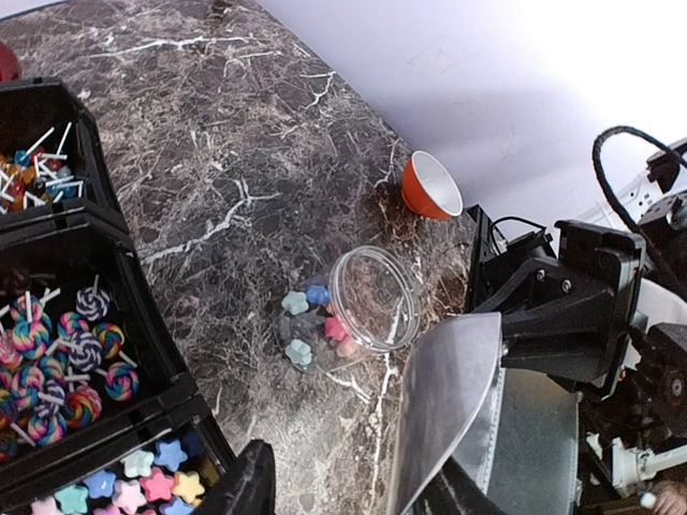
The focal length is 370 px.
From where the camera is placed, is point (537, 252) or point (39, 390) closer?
point (39, 390)

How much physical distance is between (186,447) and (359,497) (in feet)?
0.56

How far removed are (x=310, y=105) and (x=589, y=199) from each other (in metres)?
0.60

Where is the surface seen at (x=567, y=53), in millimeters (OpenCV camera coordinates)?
(423, -374, 504)

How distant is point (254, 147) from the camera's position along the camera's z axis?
40.4 centimetres

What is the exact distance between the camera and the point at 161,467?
200mm

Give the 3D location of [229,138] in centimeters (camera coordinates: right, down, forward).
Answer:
(-11.7, -13.4, 38.5)

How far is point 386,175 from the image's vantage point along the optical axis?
564 millimetres

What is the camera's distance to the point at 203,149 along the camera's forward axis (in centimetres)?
35.6

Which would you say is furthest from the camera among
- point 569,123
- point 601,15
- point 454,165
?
point 454,165

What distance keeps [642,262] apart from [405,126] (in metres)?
0.64

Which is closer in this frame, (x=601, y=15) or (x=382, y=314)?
(x=382, y=314)

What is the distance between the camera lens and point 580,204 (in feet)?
2.17

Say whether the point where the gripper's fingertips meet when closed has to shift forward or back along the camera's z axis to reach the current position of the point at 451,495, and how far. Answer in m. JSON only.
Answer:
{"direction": "back", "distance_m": 0.032}

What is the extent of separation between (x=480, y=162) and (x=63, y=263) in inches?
28.79

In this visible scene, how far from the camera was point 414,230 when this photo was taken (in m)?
0.54

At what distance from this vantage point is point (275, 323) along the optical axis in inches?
12.71

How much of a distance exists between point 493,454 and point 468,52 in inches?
26.62

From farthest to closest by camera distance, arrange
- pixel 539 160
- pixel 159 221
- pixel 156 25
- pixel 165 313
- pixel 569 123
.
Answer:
pixel 539 160 → pixel 569 123 → pixel 156 25 → pixel 159 221 → pixel 165 313

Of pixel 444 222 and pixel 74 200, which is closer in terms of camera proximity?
pixel 74 200

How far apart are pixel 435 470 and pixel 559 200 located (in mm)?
783

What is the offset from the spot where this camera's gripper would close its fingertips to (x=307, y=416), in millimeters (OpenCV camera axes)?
(-26, 83, 207)

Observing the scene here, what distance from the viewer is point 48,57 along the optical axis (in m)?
0.27

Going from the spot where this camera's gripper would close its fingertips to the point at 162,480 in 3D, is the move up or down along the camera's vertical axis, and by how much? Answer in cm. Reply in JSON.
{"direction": "down", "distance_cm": 8.9}

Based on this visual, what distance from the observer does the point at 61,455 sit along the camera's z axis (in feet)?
0.39

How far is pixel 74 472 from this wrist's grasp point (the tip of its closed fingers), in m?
0.13

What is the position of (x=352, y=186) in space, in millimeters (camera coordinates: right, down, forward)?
(25, -98, 491)
